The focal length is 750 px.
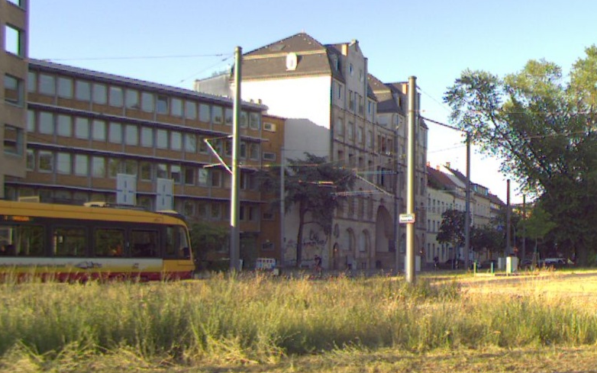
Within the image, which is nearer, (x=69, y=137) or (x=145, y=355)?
(x=145, y=355)

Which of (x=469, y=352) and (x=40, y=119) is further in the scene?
(x=40, y=119)

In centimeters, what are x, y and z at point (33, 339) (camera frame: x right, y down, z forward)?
(-306, 174, 933)

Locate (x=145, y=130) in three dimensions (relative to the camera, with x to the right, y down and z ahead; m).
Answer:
(-14.65, -5.13, 77.92)

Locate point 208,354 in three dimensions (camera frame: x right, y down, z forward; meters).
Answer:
(-1.04, 1.94, 9.19)

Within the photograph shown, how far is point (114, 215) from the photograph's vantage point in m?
33.9

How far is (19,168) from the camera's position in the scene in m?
59.7

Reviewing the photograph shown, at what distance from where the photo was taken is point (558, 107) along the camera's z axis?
66531 mm

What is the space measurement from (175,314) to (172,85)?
212 feet

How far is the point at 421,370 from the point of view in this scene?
833 centimetres

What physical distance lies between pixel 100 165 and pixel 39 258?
128ft

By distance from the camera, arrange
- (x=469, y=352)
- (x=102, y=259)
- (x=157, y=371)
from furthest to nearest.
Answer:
1. (x=102, y=259)
2. (x=469, y=352)
3. (x=157, y=371)

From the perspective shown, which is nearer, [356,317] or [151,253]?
[356,317]

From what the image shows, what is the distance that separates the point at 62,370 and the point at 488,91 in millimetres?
67251

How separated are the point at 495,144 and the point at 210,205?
30.3 meters

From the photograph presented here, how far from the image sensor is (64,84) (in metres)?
68.7

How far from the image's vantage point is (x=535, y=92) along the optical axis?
67.9 m

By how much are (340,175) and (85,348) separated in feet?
223

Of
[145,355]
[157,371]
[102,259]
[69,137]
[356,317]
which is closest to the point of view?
[157,371]

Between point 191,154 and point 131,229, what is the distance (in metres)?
38.4

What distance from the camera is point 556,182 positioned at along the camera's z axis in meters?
69.7

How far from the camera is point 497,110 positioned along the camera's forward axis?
2835 inches

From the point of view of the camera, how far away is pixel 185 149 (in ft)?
246
